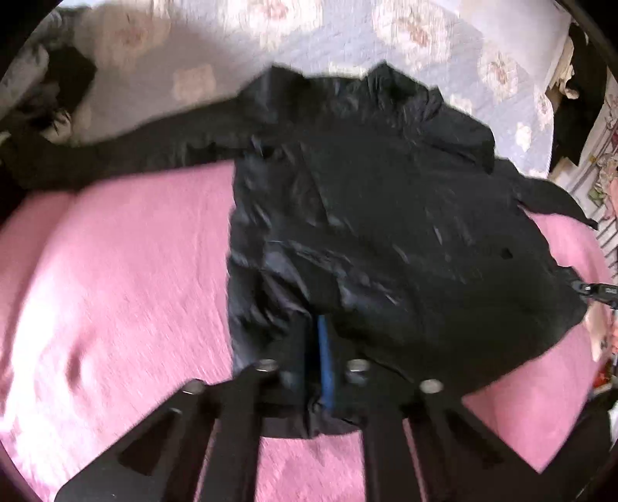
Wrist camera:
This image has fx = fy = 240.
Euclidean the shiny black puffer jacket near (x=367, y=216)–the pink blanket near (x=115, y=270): 25.2 centimeters
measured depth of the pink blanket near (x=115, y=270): 16.0 centimeters
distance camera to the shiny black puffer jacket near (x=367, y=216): 24.0 centimeters
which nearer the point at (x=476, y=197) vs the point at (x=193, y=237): the point at (x=193, y=237)
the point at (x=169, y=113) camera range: 34.7 centimeters
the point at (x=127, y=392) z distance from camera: 11.0 centimeters
